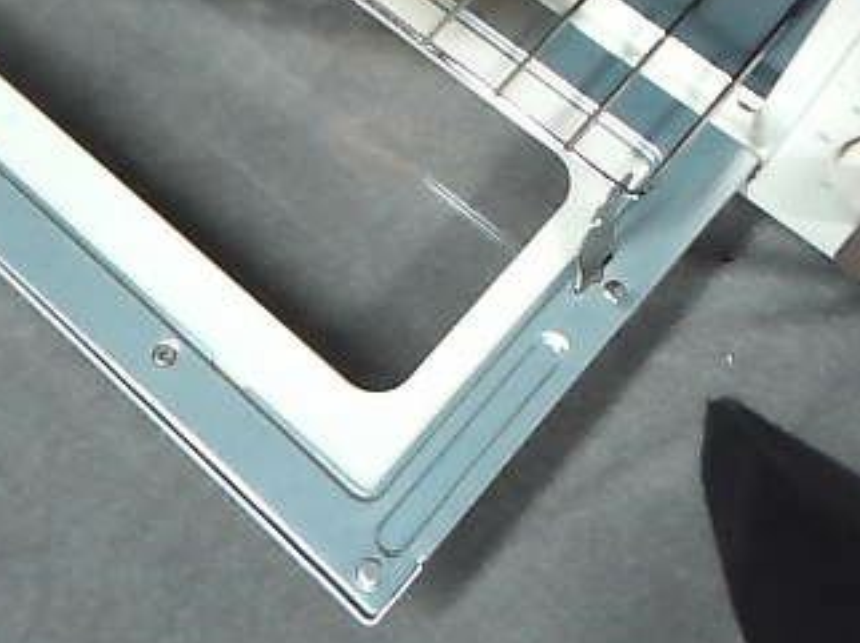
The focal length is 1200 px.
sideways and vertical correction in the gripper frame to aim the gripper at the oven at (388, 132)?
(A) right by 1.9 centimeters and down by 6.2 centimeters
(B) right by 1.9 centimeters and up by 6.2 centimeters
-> A
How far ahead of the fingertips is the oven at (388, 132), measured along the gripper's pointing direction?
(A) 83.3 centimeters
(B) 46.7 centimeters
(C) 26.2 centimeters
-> C
